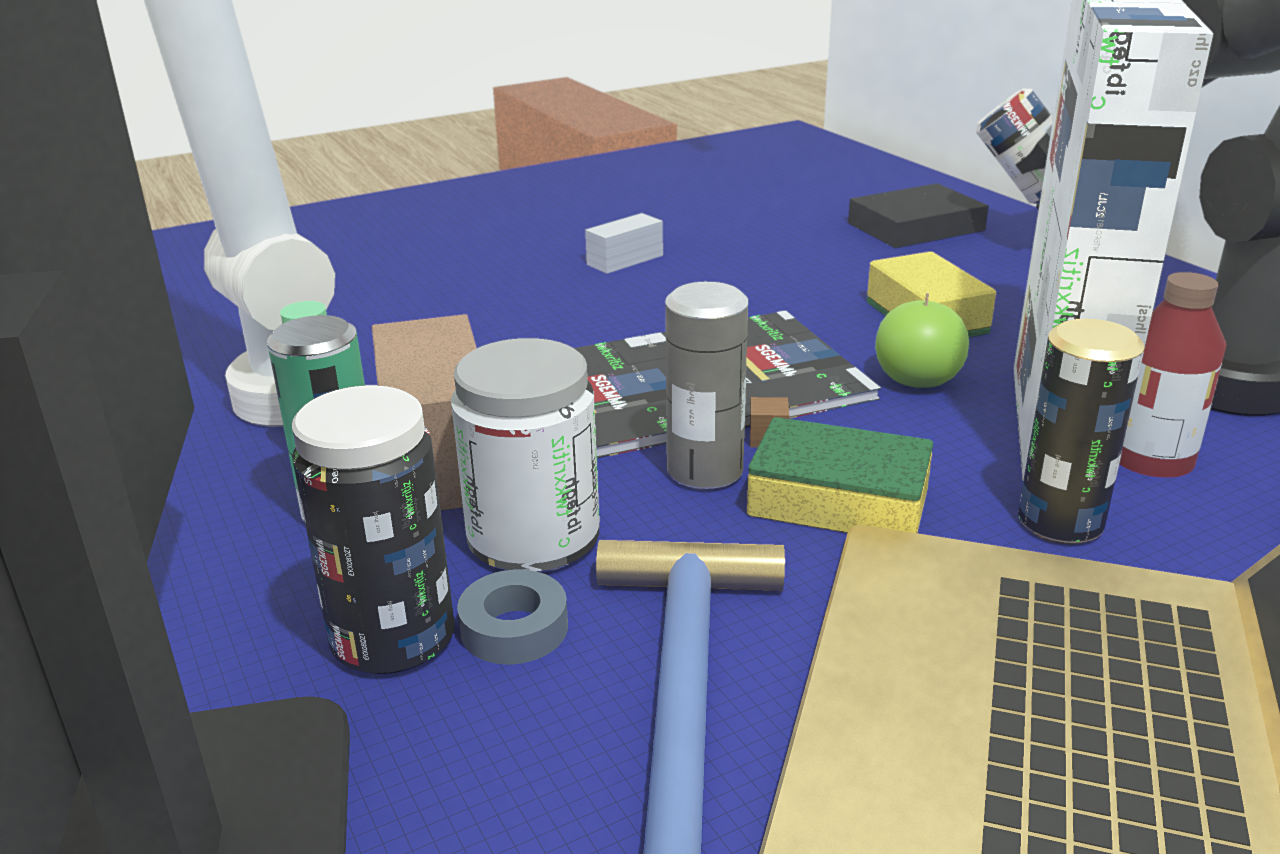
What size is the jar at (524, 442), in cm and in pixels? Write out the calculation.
Physical size ≈ 13.9 cm
Endpoints: (519, 339), (532, 570)
Size in the image = √((532 - 519)² + (570 - 339)²) = 231 px
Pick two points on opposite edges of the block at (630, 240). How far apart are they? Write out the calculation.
Physical size ≈ 8.1 cm
Endpoints: (586, 254), (662, 232)
Size in the image = √((662 - 586)² + (254 - 232)²) = 79 px
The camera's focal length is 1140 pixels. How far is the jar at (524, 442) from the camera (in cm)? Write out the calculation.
Depth = focal length × physical size / size in the image = 1140 × 13.9 / 231 = 68.6 cm
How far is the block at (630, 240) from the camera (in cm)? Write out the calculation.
Depth = focal length × physical size / size in the image = 1140 × 8.1 / 79 = 116.9 cm
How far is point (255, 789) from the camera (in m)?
0.537
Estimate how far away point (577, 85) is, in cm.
430.7
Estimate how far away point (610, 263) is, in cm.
112.2
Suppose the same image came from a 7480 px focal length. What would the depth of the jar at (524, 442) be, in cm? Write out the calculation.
Depth = focal length × physical size / size in the image = 7480 × 13.9 / 231 = 450.1 cm
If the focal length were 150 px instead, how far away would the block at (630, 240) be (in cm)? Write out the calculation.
Depth = focal length × physical size / size in the image = 150 × 8.1 / 79 = 15.4 cm
